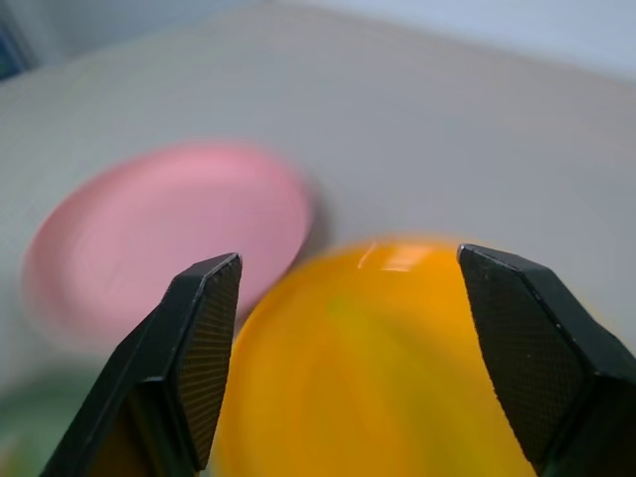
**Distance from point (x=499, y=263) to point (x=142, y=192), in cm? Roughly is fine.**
Around 33 centimetres.

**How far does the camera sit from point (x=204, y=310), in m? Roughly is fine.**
It's 0.07 metres away.

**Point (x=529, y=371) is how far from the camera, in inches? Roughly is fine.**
The depth is 3 inches.

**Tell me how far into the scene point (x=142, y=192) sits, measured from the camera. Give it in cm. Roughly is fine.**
About 34 centimetres.

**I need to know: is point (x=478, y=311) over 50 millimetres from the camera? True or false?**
True

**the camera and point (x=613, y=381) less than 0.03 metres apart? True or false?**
False

